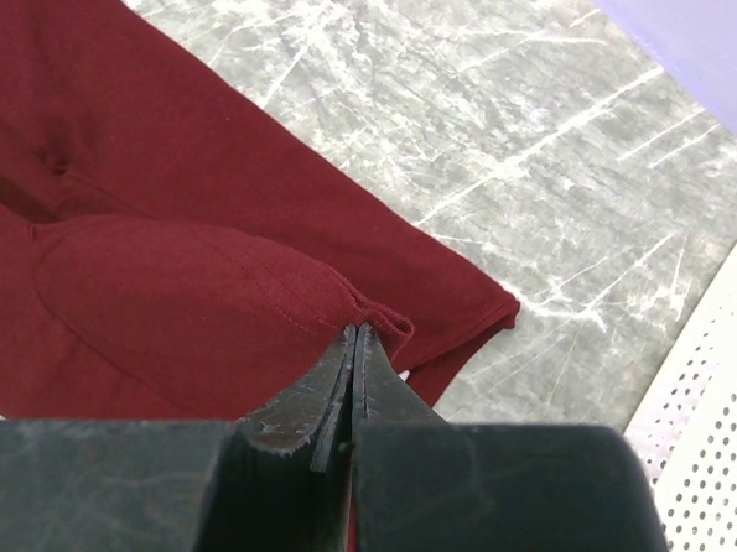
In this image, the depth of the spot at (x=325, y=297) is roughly 17.4 cm.
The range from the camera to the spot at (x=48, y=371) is 27.6 cm.
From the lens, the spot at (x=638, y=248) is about 35.6 cm away.
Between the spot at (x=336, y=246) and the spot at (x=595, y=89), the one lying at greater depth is the spot at (x=595, y=89).
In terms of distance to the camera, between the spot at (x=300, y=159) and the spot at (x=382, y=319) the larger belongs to the spot at (x=300, y=159).
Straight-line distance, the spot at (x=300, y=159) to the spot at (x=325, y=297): 17.3 cm.
